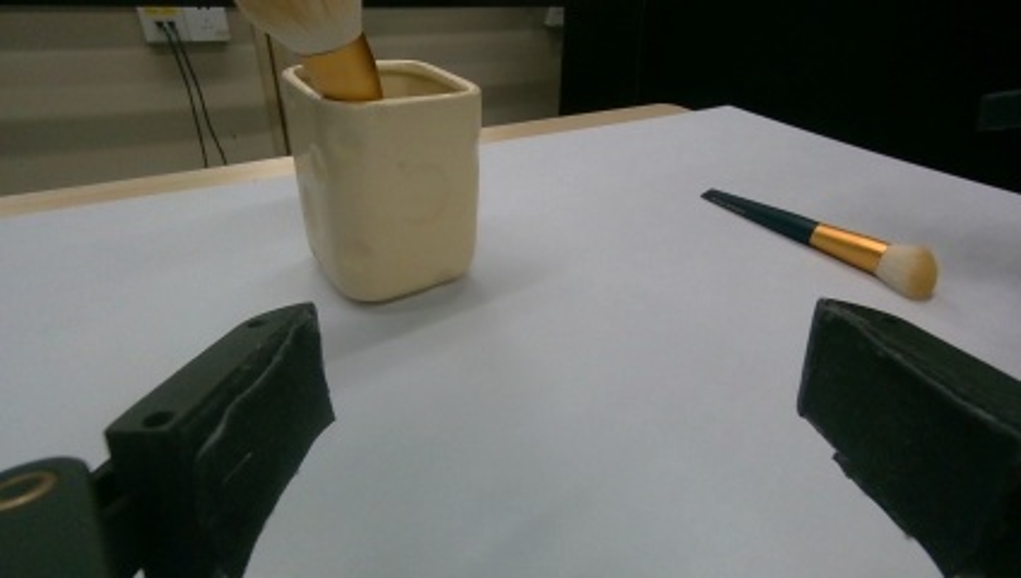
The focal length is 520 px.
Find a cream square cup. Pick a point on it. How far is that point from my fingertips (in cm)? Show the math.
Where the fingertips would meet: at (555, 323), depth ≈ 11.4 cm
Cream square cup: at (384, 150), depth ≈ 23.5 cm
Forward = object depth - fingertip depth = 23.5 - 11.4 = 12.1 cm
Right of the fingertips ≈ -6.7 cm
Down from the fingertips ≈ -7.0 cm
Straight-line distance = √(forward² + right² + down²) = √(12.1² + (-6.7)² + (-7.0)²) = 15.5 cm
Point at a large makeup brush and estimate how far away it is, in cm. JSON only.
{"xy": [901, 263], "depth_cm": 32.8}
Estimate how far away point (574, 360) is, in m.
0.260
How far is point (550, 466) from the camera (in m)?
0.206
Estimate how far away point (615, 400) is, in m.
0.238
